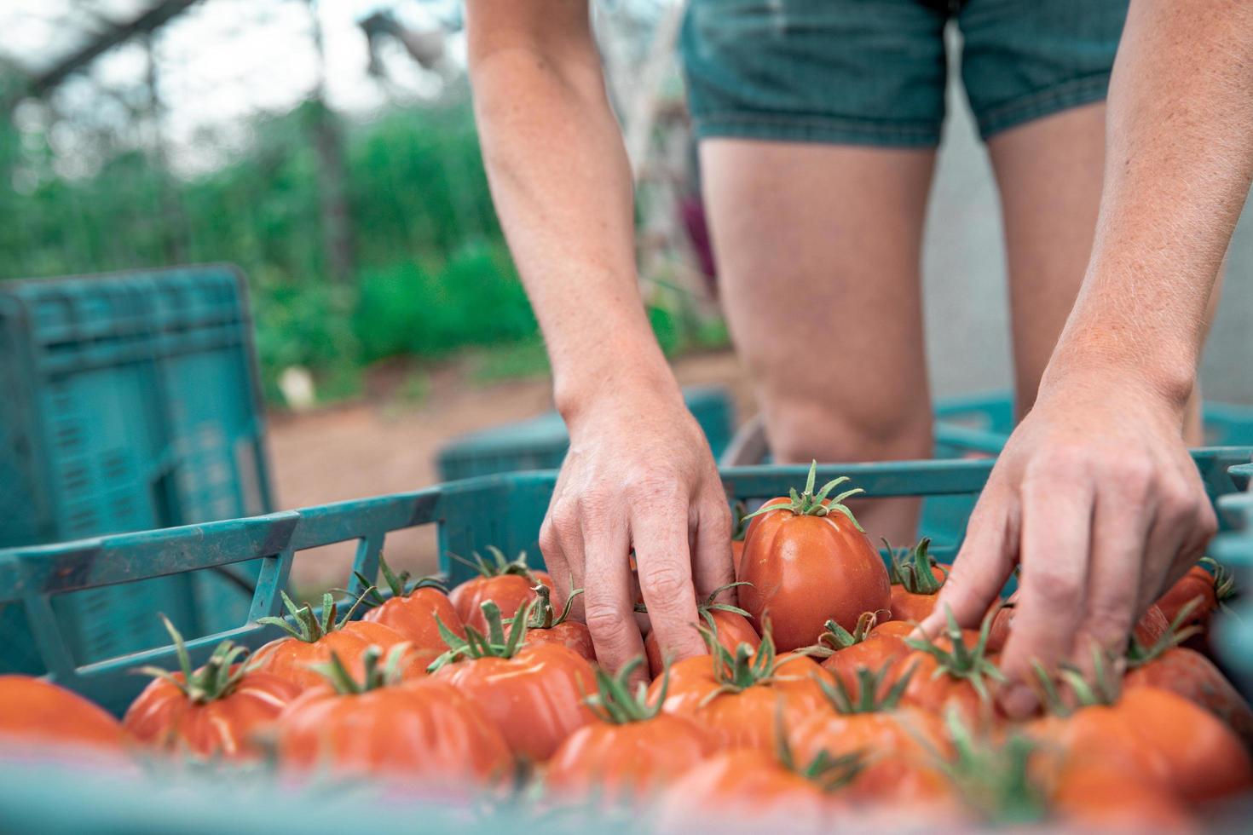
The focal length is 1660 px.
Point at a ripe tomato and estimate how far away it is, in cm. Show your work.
Pixel: (394, 734)
Endpoints: (281, 716), (511, 757)
Apparent size = √((511 - 281)² + (757 - 716)²) = 234 px
Physical size ≈ 9.1 cm
Distance = focal length × physical size / apparent size = 1660 × 9.1 / 234 = 64.6 cm
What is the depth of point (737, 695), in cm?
69.2
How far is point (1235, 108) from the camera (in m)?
0.743
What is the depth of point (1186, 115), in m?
0.744
